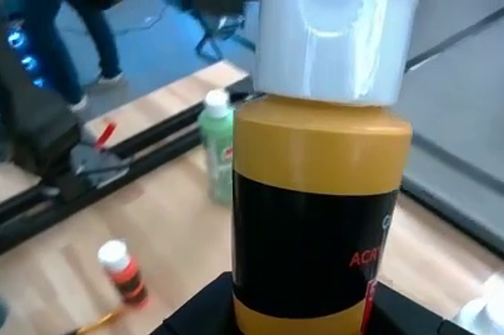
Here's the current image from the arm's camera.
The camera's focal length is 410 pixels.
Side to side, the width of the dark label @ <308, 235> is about 0.03 metres.
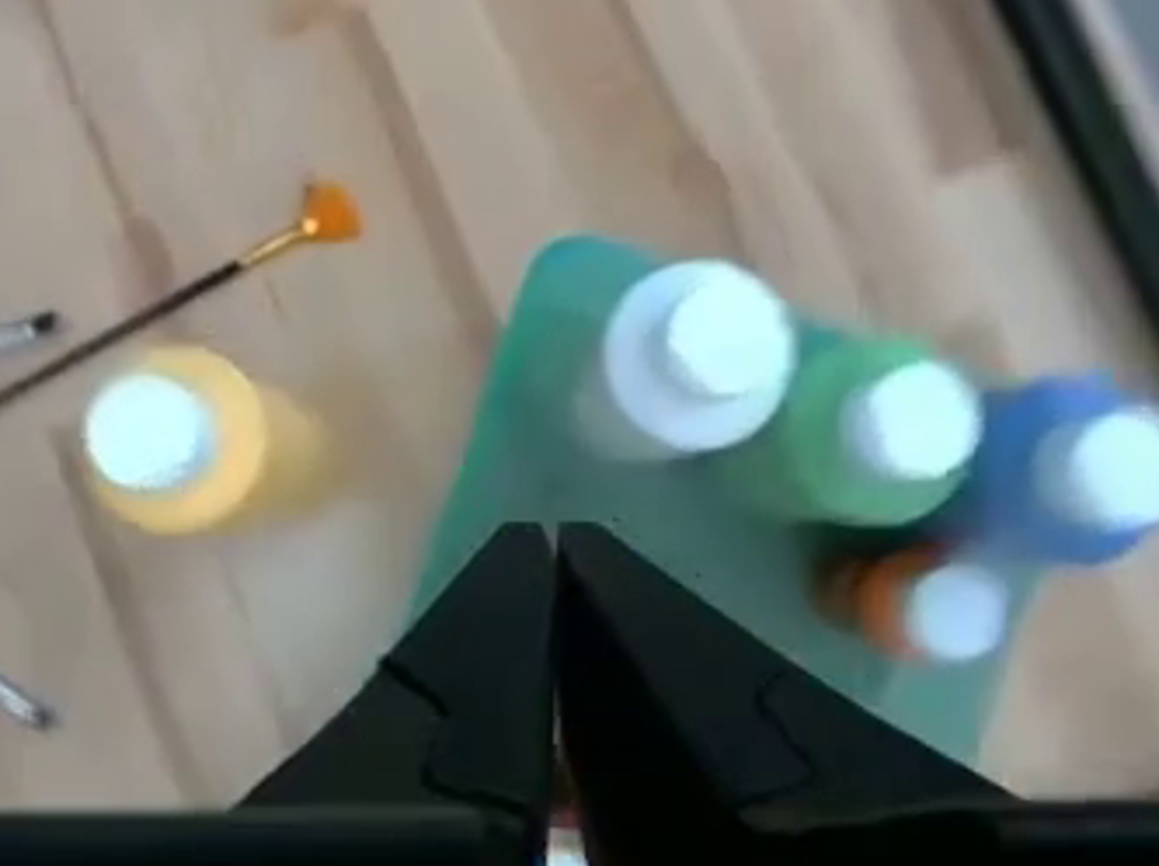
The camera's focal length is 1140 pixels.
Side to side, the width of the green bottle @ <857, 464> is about 0.05 metres.
